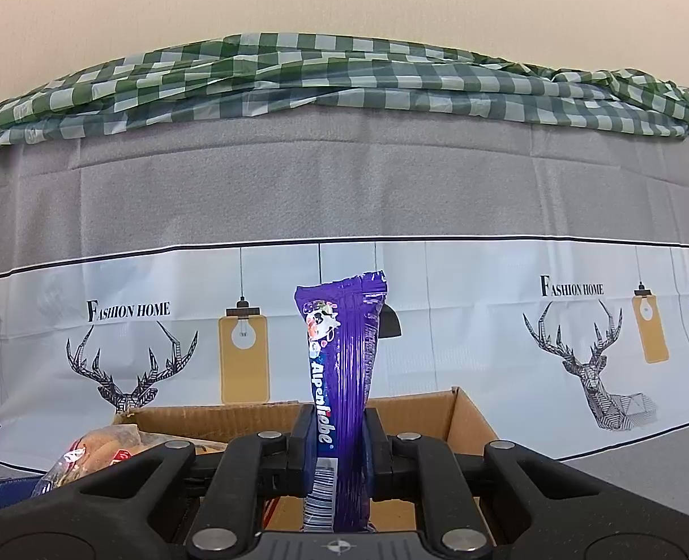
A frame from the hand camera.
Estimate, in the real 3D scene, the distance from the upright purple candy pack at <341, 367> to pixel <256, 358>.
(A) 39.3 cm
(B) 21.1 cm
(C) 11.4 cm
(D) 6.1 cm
A
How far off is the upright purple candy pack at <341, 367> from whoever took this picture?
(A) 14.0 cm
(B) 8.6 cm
A
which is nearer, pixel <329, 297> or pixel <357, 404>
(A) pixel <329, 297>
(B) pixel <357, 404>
B
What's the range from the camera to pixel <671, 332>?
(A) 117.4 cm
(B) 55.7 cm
B
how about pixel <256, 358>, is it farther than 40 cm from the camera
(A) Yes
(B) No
A
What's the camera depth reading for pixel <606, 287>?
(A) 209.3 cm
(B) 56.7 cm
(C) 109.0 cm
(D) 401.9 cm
B
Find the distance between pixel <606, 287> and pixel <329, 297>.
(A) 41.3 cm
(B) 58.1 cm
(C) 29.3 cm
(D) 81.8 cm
B
